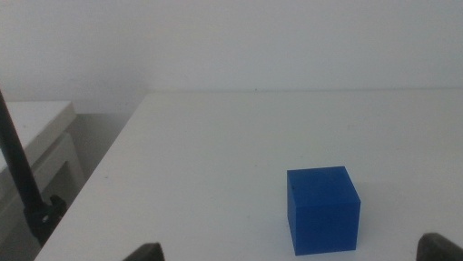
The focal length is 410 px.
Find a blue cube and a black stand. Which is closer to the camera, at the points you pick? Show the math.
Blue cube: pixel (322, 195), depth ≈ 31.6 cm
Black stand: pixel (44, 215), depth ≈ 46.6 cm
Compare the depths: 31.6 < 46.6
Closer to the camera: blue cube
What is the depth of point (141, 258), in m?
0.10
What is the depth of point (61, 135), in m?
0.60
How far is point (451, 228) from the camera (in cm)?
36.1
